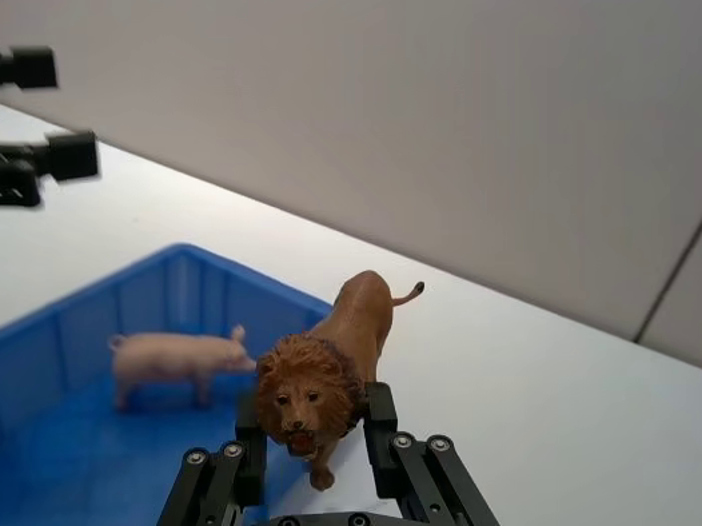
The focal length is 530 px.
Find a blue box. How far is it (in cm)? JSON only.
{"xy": [50, 350], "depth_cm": 32.1}
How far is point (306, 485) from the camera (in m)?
0.312
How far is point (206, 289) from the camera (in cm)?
39.5
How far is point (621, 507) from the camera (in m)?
0.322
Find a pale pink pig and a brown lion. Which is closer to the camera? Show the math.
Pale pink pig: at (178, 361), depth ~ 33.3 cm
Brown lion: at (328, 363), depth ~ 15.9 cm
Depths: 15.9 < 33.3
Answer: brown lion
